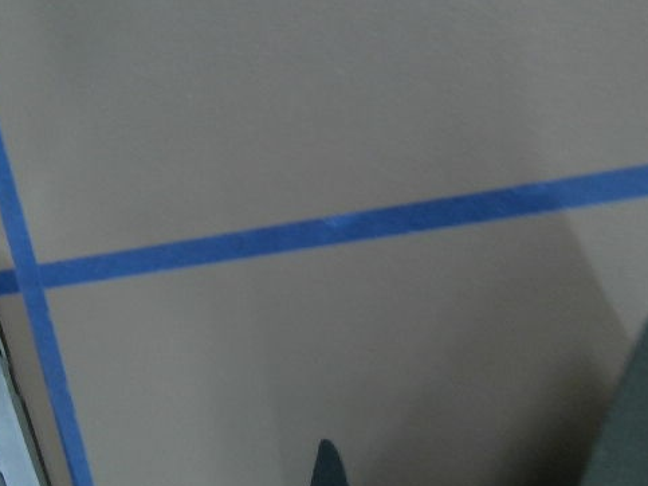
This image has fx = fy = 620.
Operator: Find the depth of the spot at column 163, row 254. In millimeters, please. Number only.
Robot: 230
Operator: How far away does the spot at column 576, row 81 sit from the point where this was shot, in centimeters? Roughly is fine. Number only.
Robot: 20
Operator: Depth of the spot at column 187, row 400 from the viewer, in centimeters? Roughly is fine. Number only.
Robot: 24
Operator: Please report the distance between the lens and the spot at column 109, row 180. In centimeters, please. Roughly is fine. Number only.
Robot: 23
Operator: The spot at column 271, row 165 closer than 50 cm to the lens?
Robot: Yes
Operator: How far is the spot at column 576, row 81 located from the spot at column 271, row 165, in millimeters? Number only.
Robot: 102
